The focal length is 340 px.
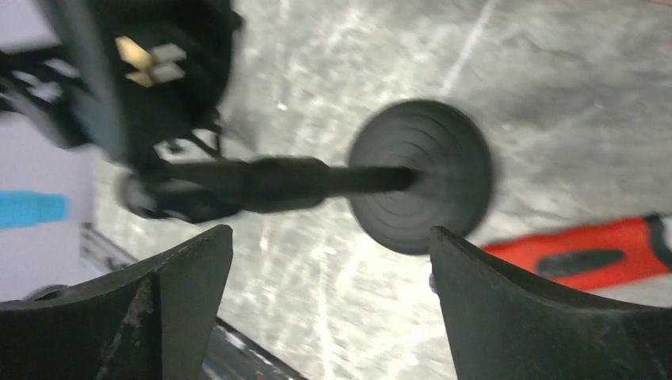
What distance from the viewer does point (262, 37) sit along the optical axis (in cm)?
34.0

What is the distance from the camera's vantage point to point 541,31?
7.71 inches

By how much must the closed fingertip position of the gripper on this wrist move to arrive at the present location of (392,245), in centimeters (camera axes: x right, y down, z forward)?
(4.3, 2.3, 10.3)

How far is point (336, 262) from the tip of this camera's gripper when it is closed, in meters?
0.16

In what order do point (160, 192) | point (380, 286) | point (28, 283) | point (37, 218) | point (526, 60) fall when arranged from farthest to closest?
1. point (28, 283)
2. point (37, 218)
3. point (380, 286)
4. point (526, 60)
5. point (160, 192)

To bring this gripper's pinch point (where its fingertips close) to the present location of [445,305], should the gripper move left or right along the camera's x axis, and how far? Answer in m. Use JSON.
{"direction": "right", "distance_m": 0.043}

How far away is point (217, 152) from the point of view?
1.282 feet

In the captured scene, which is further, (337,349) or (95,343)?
(337,349)

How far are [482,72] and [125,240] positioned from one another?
1.991 ft

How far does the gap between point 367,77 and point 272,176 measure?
6.45 inches

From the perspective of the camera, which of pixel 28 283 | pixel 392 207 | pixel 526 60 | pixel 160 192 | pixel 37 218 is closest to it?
pixel 160 192

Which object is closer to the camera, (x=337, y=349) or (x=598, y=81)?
(x=598, y=81)

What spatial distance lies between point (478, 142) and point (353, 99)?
110mm

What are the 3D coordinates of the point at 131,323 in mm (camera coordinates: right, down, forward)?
(-50, 32, 80)

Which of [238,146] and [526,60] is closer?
[526,60]

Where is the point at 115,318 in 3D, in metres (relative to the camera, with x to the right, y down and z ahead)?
(-0.050, 0.029, 0.075)

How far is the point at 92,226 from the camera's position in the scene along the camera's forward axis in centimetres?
68.2

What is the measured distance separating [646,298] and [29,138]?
84.4 centimetres

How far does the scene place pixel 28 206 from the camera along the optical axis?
0.935 ft

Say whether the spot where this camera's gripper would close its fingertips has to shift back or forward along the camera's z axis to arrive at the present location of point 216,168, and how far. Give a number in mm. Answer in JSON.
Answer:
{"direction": "back", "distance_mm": 28}

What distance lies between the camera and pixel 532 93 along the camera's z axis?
0.20 m

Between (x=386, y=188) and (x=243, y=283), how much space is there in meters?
0.24

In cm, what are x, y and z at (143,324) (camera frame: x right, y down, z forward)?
(-4.9, 3.4, 8.5)

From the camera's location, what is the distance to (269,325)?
1.177ft

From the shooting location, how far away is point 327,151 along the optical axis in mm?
297

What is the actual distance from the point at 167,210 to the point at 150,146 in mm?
20

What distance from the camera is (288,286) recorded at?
33.8cm
